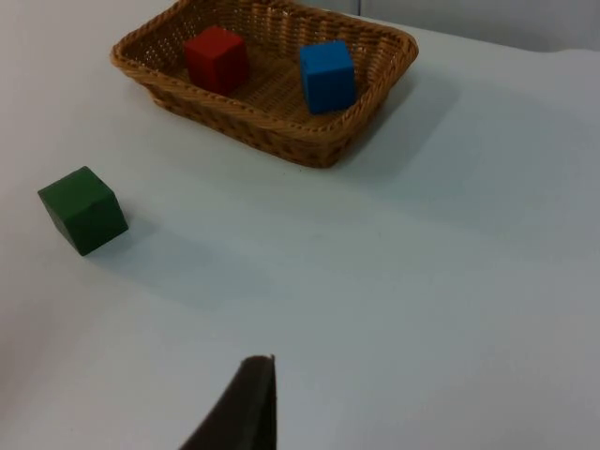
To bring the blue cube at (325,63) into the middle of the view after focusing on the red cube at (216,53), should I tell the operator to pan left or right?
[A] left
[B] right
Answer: B
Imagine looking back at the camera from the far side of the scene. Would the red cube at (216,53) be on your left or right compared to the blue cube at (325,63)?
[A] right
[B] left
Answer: A
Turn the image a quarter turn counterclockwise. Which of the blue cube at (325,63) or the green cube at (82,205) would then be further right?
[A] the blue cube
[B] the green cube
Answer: B
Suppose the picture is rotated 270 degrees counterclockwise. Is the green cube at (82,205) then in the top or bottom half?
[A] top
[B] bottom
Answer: A
